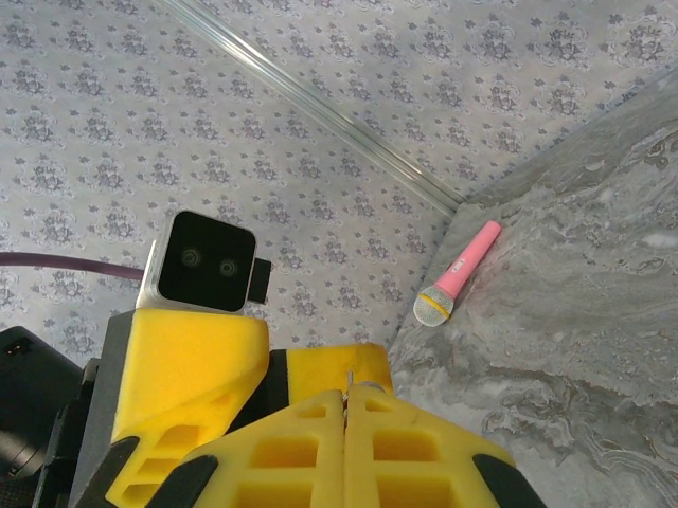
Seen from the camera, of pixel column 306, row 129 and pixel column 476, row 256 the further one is pixel column 306, row 129.
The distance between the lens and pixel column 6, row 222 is 61 centimetres.
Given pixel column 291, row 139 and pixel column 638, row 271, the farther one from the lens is pixel column 291, row 139.
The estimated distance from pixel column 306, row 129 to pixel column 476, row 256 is 43 centimetres.
